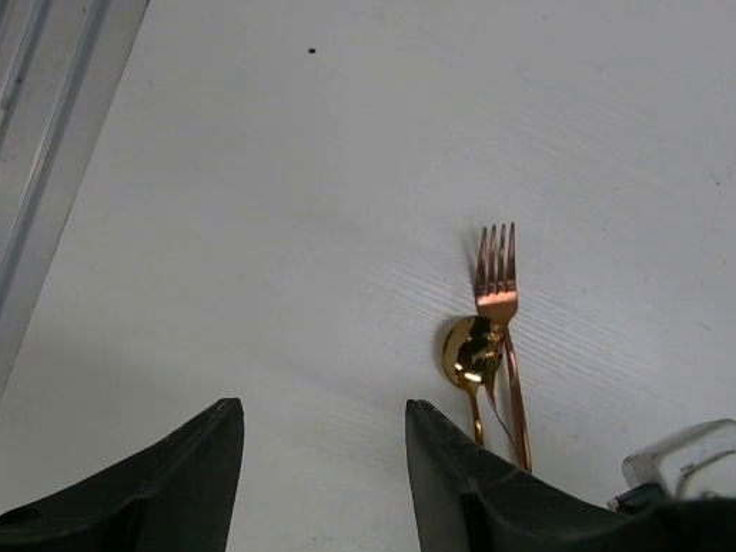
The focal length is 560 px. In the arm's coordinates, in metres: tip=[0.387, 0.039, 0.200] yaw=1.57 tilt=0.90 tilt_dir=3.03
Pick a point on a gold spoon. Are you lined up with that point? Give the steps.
Gold spoon: at (472, 341)
Where the gripper would land, going straight down: (290, 379)
Gap right in the image ≈ 0.107 m
Gap up in the image ≈ 0.021 m
Image right, in the arm's axes = (cos(yaw), sin(yaw)) = (cos(1.57), sin(1.57)) = (0.001, 1.000)
Image up, in the arm's axes = (-sin(yaw), cos(yaw)) = (-1.000, 0.001)
Move = gap right × image right + gap up × image up = 0.107 × (0.001, 1.000) + 0.021 × (-1.000, 0.001) = (-0.021, 0.107) m
Target = tip + move = (0.387, 0.039) + (-0.021, 0.107) = (0.366, 0.146) m
Length of the move = √((-0.021)² + 0.107²) = 0.109 m
Lined up (within 0.02 m)? 0.109 ≥ 0.02, so no
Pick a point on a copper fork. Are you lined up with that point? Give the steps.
Copper fork: at (495, 281)
Where the gripper would land, going straight down: (290, 379)
Gap right in the image ≈ 0.127 m
Gap up in the image ≈ 0.058 m
Image right, in the arm's axes = (cos(yaw), sin(yaw)) = (cos(1.57), sin(1.57)) = (0.001, 1.000)
Image up, in the arm's axes = (-sin(yaw), cos(yaw)) = (-1.000, 0.001)
Move = gap right × image right + gap up × image up = 0.127 × (0.001, 1.000) + 0.058 × (-1.000, 0.001) = (-0.058, 0.127) m
Target = tip + move = (0.387, 0.039) + (-0.058, 0.127) = (0.329, 0.166) m
Length of the move = √((-0.058)² + 0.127²) = 0.140 m
Lined up (within 0.02 m)? 0.140 ≥ 0.02, so no
